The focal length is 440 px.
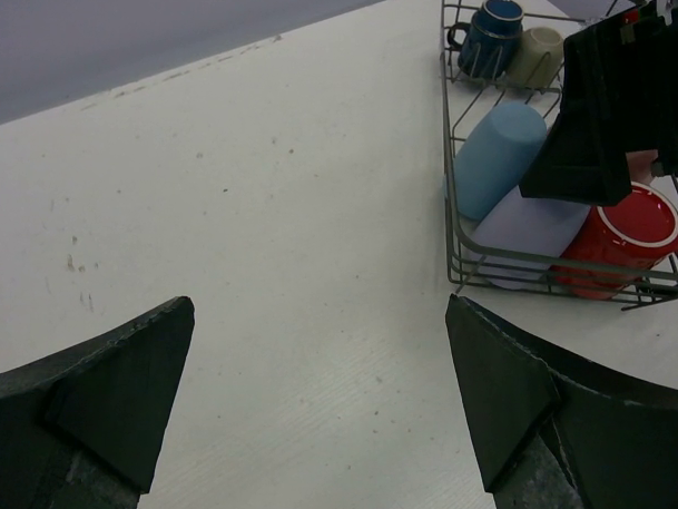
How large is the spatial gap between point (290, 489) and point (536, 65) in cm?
55.0

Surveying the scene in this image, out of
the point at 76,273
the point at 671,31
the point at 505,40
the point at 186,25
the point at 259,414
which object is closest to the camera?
the point at 671,31

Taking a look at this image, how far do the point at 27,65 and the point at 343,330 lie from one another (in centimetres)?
49.2

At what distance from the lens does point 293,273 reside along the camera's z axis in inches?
17.46

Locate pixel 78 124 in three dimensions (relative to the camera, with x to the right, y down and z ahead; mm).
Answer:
(-317, -159, 524)

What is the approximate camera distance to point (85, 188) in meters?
0.480

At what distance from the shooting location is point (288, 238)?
0.463 m

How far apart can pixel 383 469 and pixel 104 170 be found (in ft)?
1.416

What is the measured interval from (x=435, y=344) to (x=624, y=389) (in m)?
0.352

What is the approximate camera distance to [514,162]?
1.282ft

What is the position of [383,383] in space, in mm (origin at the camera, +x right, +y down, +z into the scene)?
(41, 118, 395)

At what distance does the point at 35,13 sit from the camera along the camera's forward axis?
1.577 feet

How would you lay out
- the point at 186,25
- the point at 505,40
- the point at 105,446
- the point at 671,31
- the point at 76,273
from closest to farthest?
1. the point at 105,446
2. the point at 671,31
3. the point at 76,273
4. the point at 505,40
5. the point at 186,25

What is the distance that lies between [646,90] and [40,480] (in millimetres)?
305

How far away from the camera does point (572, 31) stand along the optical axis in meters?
0.677

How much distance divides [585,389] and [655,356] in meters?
0.448

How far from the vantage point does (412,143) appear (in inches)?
21.22

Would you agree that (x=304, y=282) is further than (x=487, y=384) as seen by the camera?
Yes

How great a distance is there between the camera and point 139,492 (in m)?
0.114

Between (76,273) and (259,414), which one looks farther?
(76,273)

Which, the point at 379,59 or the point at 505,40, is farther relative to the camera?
the point at 379,59

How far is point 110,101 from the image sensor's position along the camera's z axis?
1.788ft

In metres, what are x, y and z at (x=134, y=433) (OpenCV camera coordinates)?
(-0.052, 0.045, 0.109)
